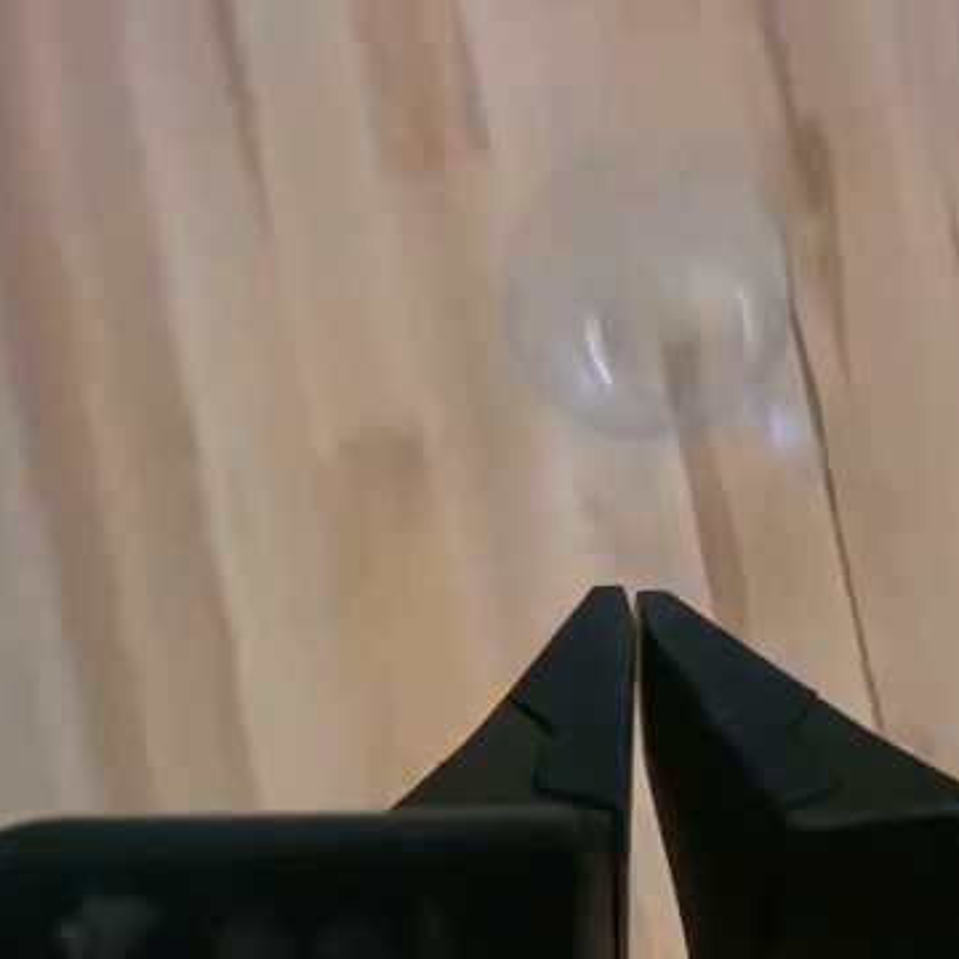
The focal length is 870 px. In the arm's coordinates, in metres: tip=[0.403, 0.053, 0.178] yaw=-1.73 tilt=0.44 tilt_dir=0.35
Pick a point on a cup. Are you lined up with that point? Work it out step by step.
Cup: pixel (653, 307)
Where the gripper would land: (723, 544)
Offset right in the picture ≈ -0.023 m
Offset up in the picture ≈ 0.078 m
Picture right, in the arm's axes = (cos(yaw), sin(yaw)) = (cos(-1.73), sin(-1.73)) = (-0.159, -0.987)
Picture up, in the arm's axes = (-sin(yaw), cos(yaw)) = (0.987, -0.159)
Move = offset right × picture right + offset up × picture up = -0.023 × (-0.159, -0.987) + 0.078 × (0.987, -0.159) = (0.081, 0.010) m
Target = tip + move = (0.403, 0.053) + (0.081, 0.010) = (0.484, 0.063) m
Distance to move = √(0.081² + 0.010²) = 0.082 m
Lined up (within 0.02 m)? 0.082 ≥ 0.02, so no
